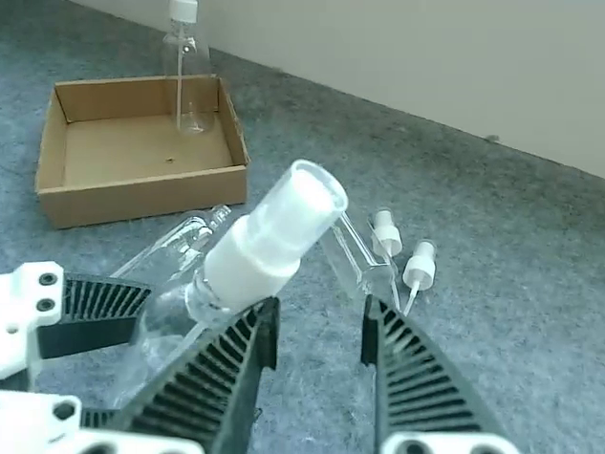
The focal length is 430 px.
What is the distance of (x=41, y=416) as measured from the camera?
0.119m

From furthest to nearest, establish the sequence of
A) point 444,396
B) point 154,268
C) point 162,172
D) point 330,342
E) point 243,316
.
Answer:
point 162,172, point 154,268, point 330,342, point 243,316, point 444,396

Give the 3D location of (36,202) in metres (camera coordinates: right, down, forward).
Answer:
(-0.216, -0.020, 0.358)

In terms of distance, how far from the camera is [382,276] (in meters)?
0.336

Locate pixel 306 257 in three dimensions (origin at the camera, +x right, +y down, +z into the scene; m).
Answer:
(0.003, 0.024, 0.343)

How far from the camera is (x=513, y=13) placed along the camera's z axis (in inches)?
15.13

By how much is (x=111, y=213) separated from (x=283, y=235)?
26.8cm

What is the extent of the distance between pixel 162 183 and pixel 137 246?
0.052m

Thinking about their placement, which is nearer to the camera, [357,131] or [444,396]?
[444,396]

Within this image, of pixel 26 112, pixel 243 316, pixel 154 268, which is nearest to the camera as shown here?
pixel 243 316

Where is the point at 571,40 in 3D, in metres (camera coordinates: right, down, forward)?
(0.239, -0.166, 0.378)

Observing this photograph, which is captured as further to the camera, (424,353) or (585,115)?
(585,115)

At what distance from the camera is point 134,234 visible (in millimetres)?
344

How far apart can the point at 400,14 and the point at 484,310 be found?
29.6cm

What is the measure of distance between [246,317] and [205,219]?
0.829ft

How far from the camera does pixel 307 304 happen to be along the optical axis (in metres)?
0.315

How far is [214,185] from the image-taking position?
35.1 centimetres

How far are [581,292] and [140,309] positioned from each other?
0.338 meters

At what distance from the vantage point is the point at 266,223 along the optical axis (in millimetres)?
115

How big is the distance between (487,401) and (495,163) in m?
0.251

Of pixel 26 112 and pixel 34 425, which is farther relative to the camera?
pixel 26 112

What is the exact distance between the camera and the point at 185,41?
1.225ft

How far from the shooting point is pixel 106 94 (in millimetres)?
415
